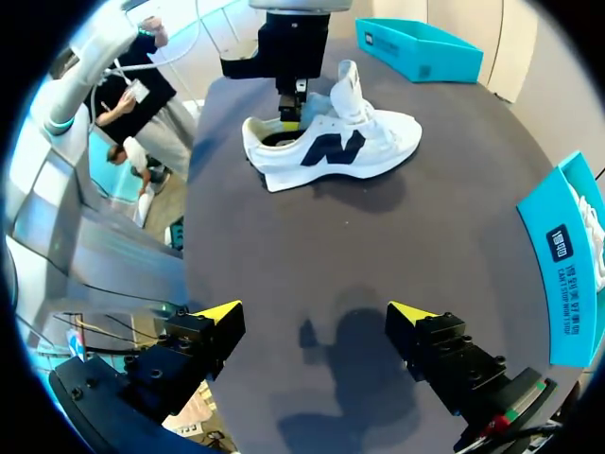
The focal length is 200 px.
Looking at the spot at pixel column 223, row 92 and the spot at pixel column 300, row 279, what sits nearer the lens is the spot at pixel column 300, row 279.
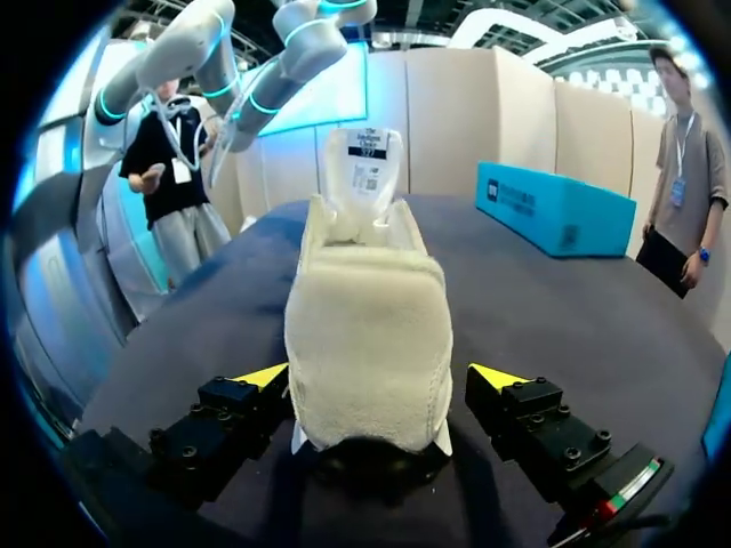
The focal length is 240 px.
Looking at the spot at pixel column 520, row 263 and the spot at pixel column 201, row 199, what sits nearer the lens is the spot at pixel column 520, row 263.
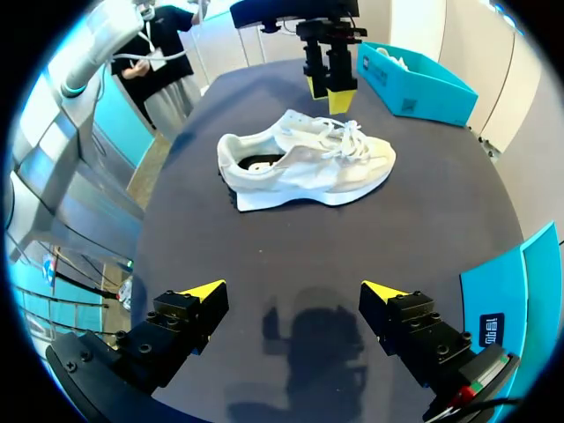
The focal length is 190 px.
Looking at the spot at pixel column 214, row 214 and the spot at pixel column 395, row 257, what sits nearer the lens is the spot at pixel column 395, row 257.
